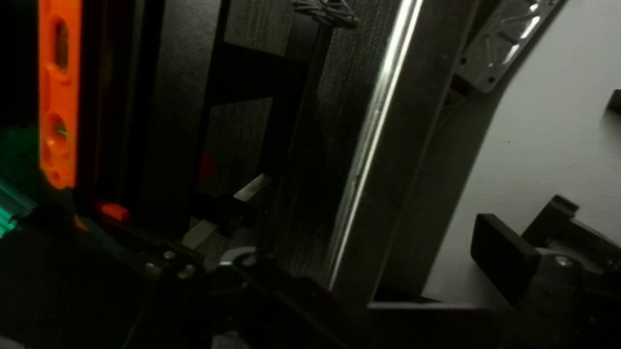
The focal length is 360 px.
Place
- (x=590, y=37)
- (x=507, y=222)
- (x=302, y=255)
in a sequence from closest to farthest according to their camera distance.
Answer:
(x=590, y=37) < (x=507, y=222) < (x=302, y=255)

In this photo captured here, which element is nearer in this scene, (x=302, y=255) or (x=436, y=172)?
(x=436, y=172)

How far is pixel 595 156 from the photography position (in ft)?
0.574

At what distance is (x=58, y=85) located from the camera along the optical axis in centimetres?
23.2

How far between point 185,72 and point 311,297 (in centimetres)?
21.0

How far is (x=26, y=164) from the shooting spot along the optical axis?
0.280 m

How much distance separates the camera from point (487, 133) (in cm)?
17.9

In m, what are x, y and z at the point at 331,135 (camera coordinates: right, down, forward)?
(0.052, -0.114, 0.991)

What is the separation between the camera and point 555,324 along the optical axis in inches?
3.18

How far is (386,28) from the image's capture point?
2.922 feet

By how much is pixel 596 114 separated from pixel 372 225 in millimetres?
126

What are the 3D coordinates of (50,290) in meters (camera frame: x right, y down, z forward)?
(-0.240, 0.104, 0.326)

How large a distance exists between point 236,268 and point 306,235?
1.000 metres

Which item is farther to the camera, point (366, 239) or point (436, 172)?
point (436, 172)

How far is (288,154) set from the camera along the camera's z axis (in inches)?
38.96

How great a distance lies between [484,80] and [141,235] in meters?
0.248

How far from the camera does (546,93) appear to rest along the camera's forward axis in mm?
170

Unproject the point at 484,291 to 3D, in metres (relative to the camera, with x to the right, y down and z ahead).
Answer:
(0.098, 0.065, 0.202)

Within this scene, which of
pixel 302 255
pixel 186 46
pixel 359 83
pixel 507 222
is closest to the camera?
pixel 507 222

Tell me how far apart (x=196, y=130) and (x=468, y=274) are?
204mm

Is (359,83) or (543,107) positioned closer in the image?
(543,107)

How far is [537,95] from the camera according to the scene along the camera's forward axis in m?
0.171

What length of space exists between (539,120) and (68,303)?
0.395 meters
